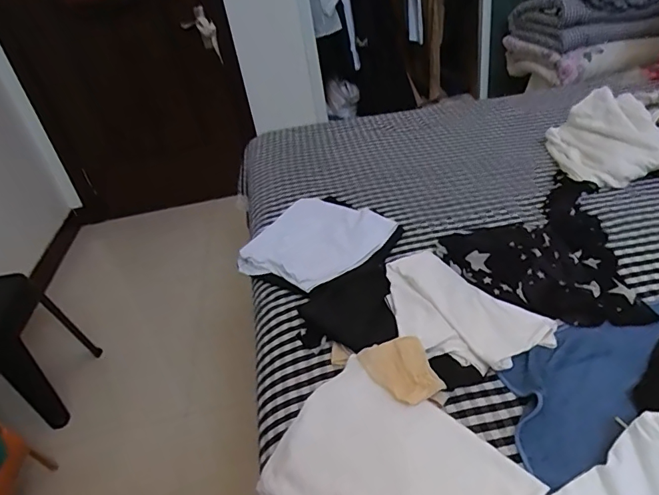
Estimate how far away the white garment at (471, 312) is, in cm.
76.4
